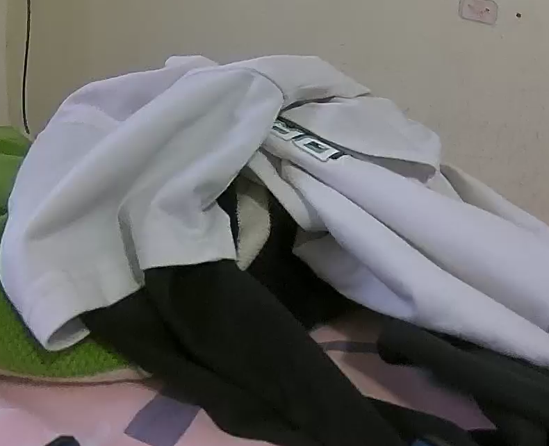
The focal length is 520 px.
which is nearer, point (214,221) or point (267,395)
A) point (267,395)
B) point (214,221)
A)
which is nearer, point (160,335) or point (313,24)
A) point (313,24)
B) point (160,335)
B)
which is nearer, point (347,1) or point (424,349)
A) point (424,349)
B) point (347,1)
A)
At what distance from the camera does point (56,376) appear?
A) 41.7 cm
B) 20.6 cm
B)
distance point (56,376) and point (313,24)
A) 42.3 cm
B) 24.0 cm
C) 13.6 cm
A)
